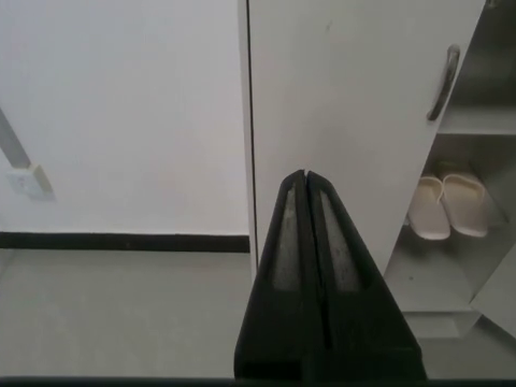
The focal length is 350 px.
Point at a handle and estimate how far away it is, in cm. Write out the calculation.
Position in the image: (454, 49)
Edges: (433, 120), (457, 45)
Span in pixels = sqrt((457 - 433)^2 + (120 - 45)^2) = 79 px
Actual span: about 8.7 cm
Depth = focal length * actual span / span in pixels = 350 * 8.7 / 79 = 38.5 cm
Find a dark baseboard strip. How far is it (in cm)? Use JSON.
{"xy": [139, 242], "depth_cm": 98.7}
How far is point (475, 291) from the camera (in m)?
0.766
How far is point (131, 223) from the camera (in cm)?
95.1
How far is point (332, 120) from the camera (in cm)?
43.1
